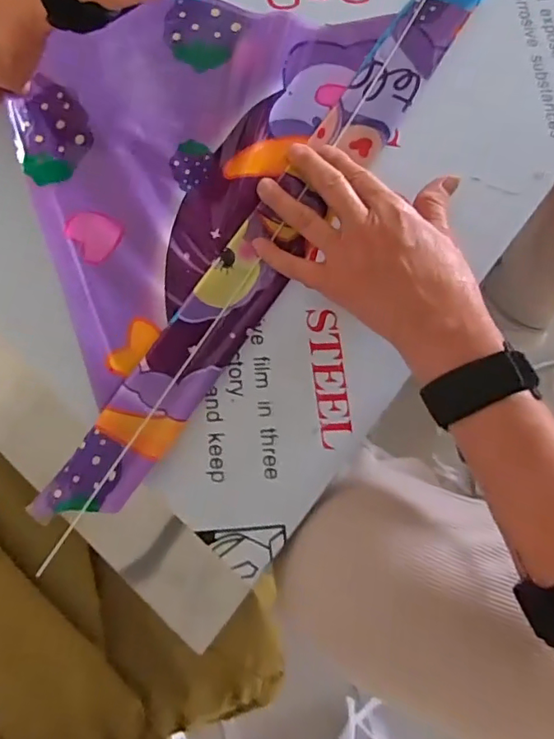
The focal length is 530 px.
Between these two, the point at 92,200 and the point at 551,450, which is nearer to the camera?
the point at 551,450

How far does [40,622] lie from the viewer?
0.433 metres

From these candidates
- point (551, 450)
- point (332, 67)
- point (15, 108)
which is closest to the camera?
point (551, 450)

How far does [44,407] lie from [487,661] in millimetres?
311

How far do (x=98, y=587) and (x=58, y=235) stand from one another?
0.274m

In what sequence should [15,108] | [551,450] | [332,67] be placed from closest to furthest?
1. [551,450]
2. [15,108]
3. [332,67]

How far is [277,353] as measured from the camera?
40.3 centimetres

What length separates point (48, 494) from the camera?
367 millimetres

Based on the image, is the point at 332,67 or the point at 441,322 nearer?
the point at 441,322

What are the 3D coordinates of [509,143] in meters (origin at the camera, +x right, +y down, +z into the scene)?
(0.186, -0.188, 0.425)

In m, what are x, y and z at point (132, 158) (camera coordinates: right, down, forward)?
(-0.116, -0.169, 0.382)

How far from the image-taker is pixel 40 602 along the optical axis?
43.7 cm

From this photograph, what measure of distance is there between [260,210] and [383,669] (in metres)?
0.301

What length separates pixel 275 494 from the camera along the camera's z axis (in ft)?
1.326

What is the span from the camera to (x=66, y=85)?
14.50 inches

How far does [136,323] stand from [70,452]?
0.318 feet

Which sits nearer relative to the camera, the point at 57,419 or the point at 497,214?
the point at 57,419

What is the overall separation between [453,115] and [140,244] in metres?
0.275

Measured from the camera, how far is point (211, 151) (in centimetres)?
39.4

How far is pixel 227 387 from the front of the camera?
39.9 centimetres

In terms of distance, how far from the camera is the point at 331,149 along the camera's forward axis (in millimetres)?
398

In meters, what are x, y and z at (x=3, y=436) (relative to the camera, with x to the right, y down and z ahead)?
(-0.194, 0.042, 0.373)

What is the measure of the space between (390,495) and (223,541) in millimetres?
119
